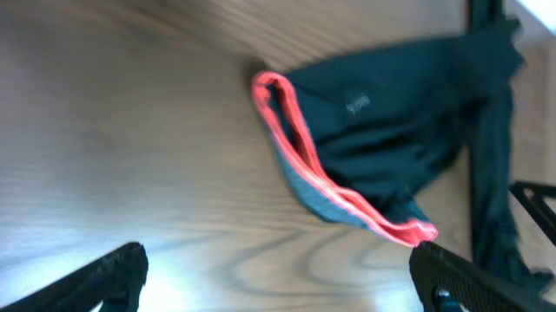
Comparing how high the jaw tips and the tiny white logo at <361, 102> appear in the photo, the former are lower.
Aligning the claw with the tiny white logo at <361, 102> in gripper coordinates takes 11.2 centimetres to the right and 3.2 centimetres down.
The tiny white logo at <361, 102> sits 33.3 centimetres from the gripper's fingertips.
